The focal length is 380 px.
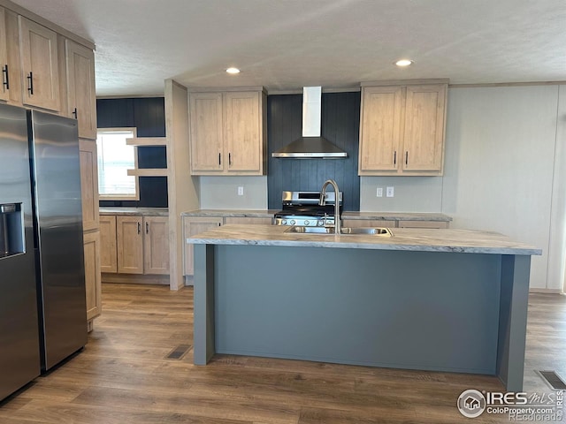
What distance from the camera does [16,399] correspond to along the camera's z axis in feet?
7.37

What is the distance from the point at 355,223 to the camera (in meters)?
4.39

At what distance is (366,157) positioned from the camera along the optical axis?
4.44 meters

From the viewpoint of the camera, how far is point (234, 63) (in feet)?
12.0

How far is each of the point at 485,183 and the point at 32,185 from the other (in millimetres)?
4567

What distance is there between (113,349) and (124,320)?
24.9 inches

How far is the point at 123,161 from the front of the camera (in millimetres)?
5184

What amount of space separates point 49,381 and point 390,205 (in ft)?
12.7

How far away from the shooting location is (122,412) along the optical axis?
2.13 meters

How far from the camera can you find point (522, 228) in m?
4.51

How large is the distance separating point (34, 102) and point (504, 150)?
473cm

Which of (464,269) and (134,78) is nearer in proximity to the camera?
(464,269)

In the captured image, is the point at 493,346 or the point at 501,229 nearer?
the point at 493,346

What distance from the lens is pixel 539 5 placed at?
2398 millimetres

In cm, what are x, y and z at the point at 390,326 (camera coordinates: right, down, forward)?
(74, 79, 262)

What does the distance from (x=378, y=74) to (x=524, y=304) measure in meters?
2.72

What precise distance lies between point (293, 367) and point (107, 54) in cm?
307

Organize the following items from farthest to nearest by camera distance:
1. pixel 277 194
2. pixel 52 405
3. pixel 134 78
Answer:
pixel 277 194 → pixel 134 78 → pixel 52 405

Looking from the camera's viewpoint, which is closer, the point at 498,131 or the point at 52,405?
the point at 52,405

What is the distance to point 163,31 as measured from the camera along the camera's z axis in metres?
2.85

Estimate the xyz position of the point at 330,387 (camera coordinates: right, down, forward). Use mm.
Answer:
(300, 1113, 2396)

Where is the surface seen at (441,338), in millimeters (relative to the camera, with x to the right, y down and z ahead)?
(1083, 865, 2578)

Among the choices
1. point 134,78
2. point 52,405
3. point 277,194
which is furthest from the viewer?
point 277,194
